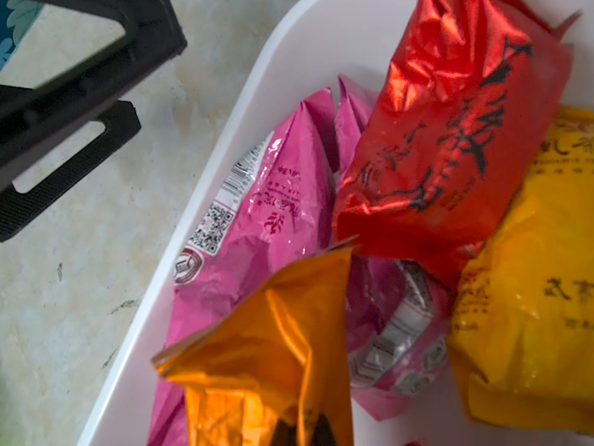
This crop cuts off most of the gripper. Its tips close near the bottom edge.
the yellow sachet at <562, 339> lateral side vs the fingertips = Right
the yellow sachet at <562, 339> camera distance = 4 inches
Wrist image vertical direction from the tool axis for the yellow sachet at <562, 339> = Up
